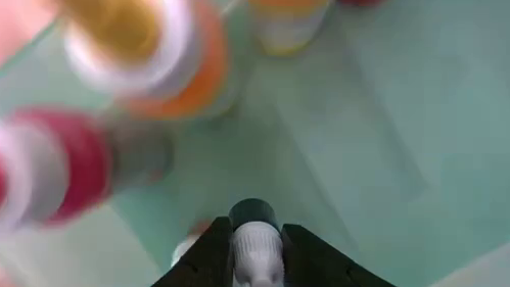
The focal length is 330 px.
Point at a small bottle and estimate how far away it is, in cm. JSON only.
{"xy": [144, 40], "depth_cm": 6.2}
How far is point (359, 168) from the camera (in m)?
0.16
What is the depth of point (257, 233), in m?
0.09
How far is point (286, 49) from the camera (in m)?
0.14
